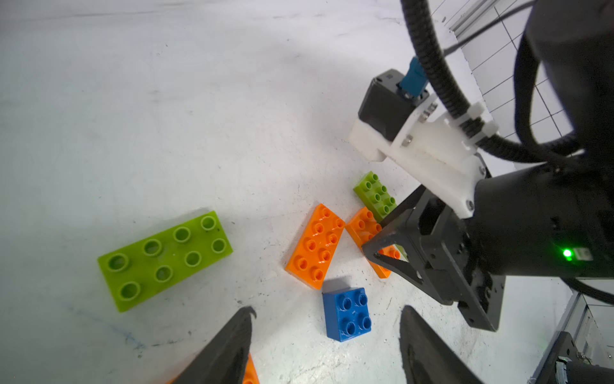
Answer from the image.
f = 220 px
- Would the lime-green brick located at (148, 266) sit on the right once the photo is rotated through 180 degrees?
[1] no
[2] yes
- 2
- In the camera view, does sliding the blue brick located at (346, 311) away from the lime-green brick located at (148, 266) mean moving it right or left?
[1] right
[2] left
- 1
